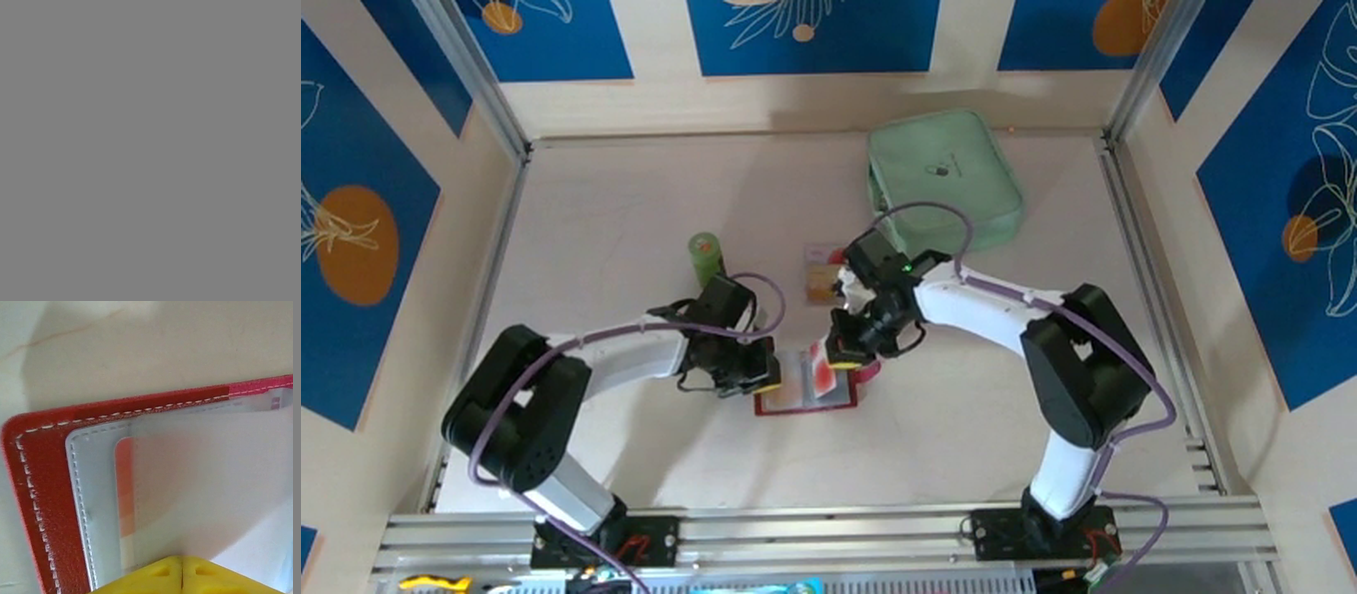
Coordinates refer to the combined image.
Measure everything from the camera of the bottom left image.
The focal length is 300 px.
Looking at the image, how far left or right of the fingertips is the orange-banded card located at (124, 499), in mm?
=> Left 15 mm
